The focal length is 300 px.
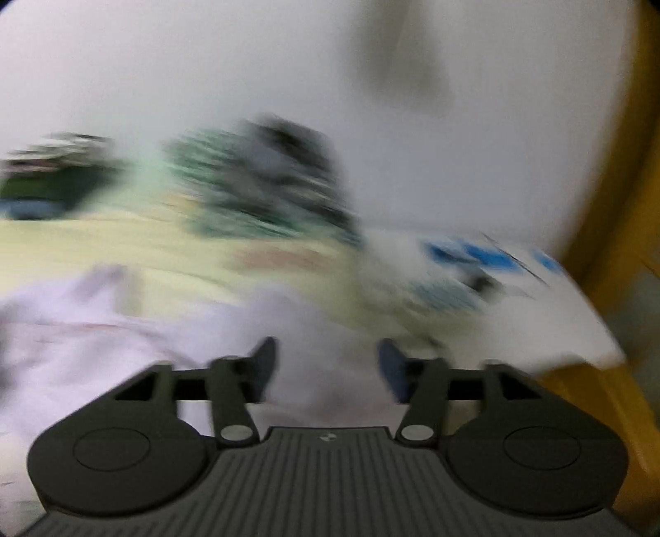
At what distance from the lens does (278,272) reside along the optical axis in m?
0.348

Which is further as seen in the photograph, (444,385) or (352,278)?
(352,278)

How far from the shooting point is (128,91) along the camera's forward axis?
0.474m

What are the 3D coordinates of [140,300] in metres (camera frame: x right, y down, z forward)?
(-0.197, 0.032, 0.281)

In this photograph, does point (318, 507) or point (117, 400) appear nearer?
point (318, 507)

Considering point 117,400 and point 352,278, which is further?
point 352,278

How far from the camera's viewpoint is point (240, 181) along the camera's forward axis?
1.327ft

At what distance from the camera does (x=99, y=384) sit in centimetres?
19.8

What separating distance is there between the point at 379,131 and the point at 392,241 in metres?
0.250

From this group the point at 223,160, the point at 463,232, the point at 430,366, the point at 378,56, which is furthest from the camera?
the point at 463,232

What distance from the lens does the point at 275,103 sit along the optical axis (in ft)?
1.842

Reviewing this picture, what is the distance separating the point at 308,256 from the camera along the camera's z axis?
0.378m

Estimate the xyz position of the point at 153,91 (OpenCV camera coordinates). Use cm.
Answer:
(-36.6, -37.5, 49.2)

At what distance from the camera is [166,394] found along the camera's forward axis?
0.227 feet

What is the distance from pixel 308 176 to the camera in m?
0.455

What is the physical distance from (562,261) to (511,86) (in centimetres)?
72.5

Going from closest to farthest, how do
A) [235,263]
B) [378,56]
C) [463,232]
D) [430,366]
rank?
[430,366], [235,263], [378,56], [463,232]

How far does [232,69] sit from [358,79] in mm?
257

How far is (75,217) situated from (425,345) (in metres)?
0.600

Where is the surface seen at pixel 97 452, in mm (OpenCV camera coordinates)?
(-46, 36, 40)

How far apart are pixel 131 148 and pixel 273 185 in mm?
432

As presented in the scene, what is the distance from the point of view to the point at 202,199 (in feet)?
1.353

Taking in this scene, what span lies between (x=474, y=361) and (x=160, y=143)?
29.85 inches
